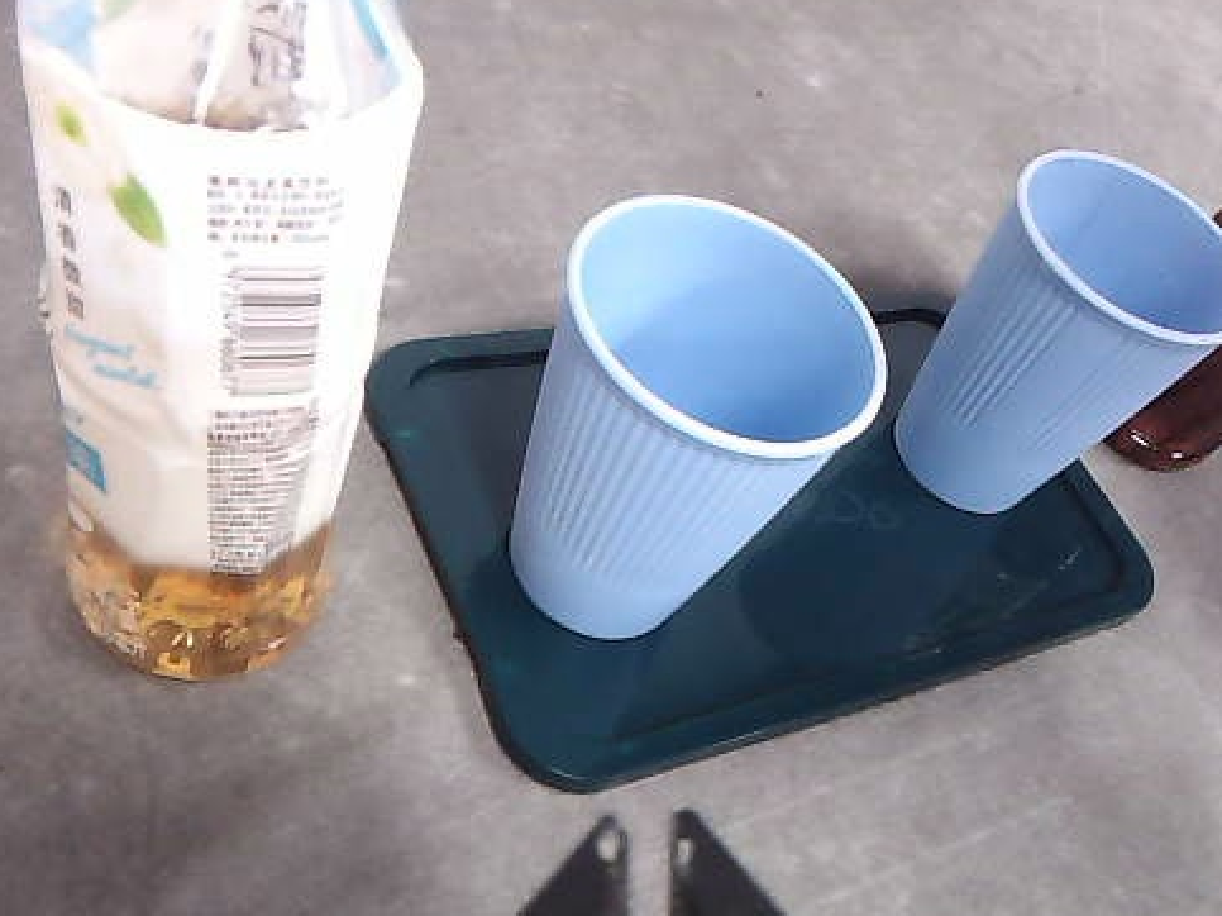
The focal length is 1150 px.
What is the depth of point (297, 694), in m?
0.31
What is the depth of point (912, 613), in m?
0.39
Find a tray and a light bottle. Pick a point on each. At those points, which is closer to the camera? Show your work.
Tray: at (965, 636), depth: about 39.7 cm
Light bottle: at (203, 297), depth: about 17.9 cm
Depths: 17.9 < 39.7
Closer: light bottle
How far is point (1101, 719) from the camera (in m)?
0.40
